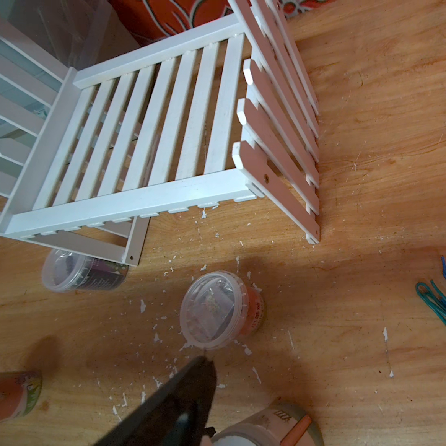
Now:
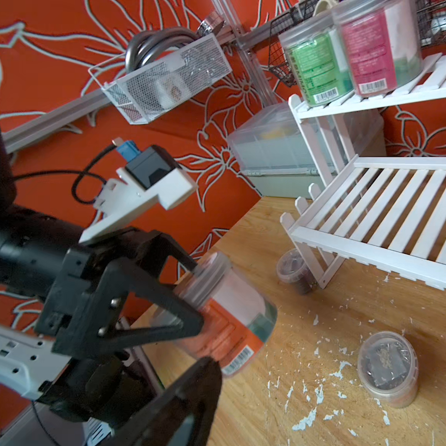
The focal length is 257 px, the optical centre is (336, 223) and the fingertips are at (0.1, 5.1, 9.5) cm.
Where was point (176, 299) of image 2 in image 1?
out of view
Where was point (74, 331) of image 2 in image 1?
out of view
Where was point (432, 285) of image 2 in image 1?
[205, 205]
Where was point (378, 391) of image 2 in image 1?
[212, 342]
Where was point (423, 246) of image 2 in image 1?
[187, 161]
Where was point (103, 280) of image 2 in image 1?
out of view
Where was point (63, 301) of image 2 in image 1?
out of view
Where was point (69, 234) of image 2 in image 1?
out of view
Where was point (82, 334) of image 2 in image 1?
out of view
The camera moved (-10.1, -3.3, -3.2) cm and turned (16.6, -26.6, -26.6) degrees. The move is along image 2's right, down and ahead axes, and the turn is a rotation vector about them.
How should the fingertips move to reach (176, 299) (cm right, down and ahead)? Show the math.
Same point in image 1: out of view, so can't triangulate
Estimated depth ≈ 21.1 cm
Right of the camera ≈ -13.1 cm
Down from the camera ≈ 5.8 cm
From the fingertips = (right, down, depth) - fingertips = (-13.1, 5.8, 21.1) - (0.1, 5.1, 9.5) = (-13.2, 0.7, 11.6) cm
Between the fingers? no
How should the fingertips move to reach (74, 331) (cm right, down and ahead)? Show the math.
Same point in image 1: out of view, so can't triangulate
Estimated depth ≈ 18.4 cm
Right of the camera ≈ -18.8 cm
Down from the camera ≈ 7.2 cm
From the fingertips = (right, down, depth) - fingertips = (-18.8, 7.2, 18.4) - (0.1, 5.1, 9.5) = (-18.9, 2.1, 8.9) cm
Between the fingers? no
